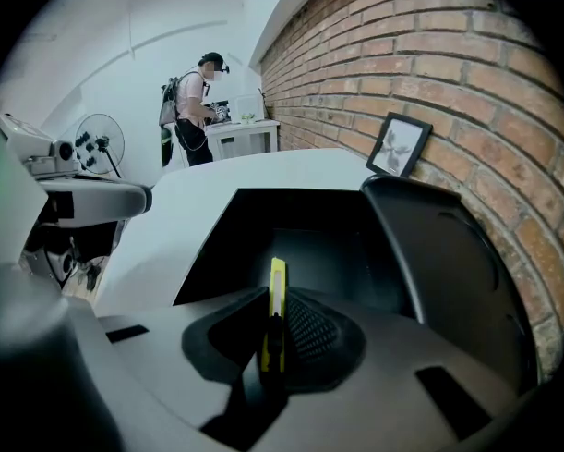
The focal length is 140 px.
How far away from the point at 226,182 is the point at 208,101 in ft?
6.415

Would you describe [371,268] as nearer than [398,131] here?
Yes

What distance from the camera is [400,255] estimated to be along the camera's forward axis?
0.064 m

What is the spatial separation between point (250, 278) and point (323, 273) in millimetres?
69

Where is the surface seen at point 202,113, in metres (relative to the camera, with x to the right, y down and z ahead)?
(-0.692, -0.975, 0.894)

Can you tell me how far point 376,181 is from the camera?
10.3cm

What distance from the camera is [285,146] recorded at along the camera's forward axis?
99.0 centimetres

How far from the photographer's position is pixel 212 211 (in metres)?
0.203

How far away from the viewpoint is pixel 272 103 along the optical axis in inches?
39.97

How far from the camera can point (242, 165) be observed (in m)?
0.326

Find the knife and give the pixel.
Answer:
[277,291]

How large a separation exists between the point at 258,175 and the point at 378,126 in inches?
13.76

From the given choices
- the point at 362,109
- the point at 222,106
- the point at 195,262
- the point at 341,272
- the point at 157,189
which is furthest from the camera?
the point at 222,106

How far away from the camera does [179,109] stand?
2.530ft

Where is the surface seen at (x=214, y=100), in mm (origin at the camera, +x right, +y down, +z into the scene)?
(-854, -1581, 1264)

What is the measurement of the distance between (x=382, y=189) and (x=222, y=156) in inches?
50.92

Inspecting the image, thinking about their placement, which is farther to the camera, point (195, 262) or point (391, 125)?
point (391, 125)

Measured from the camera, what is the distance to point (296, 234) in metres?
0.160

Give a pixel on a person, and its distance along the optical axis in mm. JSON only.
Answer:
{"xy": [197, 108], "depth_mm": 836}
